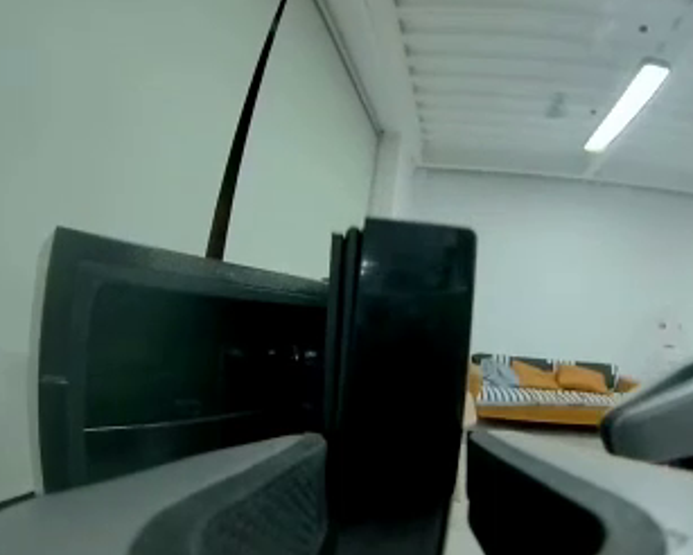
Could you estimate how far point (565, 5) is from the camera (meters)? Depth: 1.49 m.
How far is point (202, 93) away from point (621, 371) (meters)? Straight line: 4.46 m.
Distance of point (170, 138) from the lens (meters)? The camera is 0.94 m from point (170, 138).
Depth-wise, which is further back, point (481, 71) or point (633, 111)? Point (481, 71) is further away.
